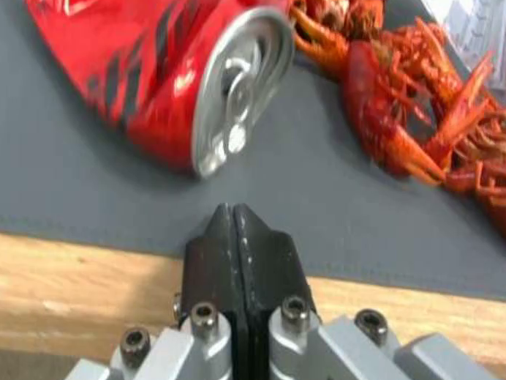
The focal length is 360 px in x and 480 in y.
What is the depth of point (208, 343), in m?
0.085
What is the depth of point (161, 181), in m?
0.136
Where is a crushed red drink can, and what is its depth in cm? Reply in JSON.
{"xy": [165, 25], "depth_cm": 13.3}
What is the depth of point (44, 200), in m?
0.120
